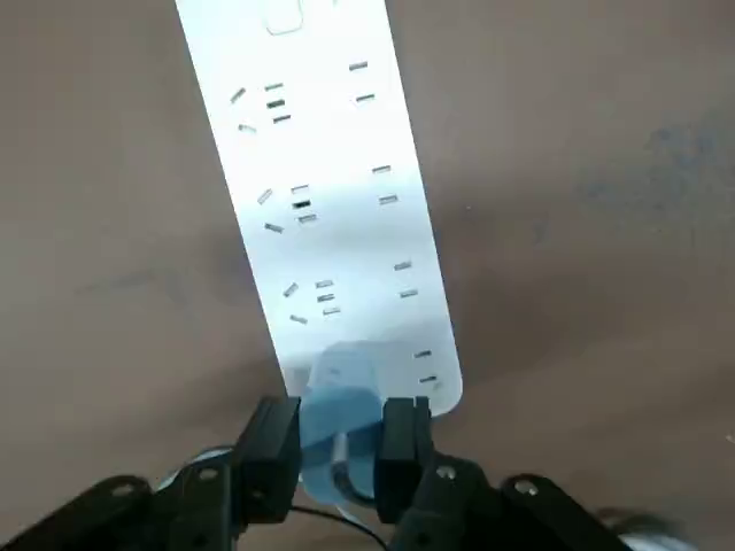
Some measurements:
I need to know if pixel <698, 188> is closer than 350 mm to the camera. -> Yes.
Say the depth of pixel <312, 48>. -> That's 177 mm.
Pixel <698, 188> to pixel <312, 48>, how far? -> Roughly 190 mm in a straight line.
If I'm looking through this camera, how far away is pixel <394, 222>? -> The depth is 190 mm.
